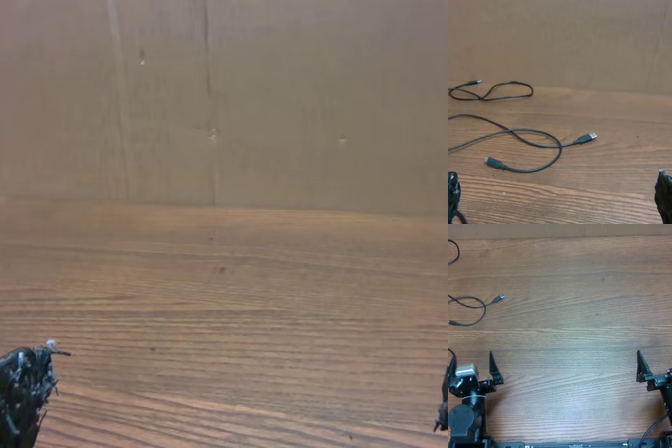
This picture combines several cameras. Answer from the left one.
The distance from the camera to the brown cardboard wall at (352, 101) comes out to 54.8 cm.
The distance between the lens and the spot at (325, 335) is 36.8 cm.
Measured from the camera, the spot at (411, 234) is 53.2 cm away.
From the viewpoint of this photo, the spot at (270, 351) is 35.3 cm away.
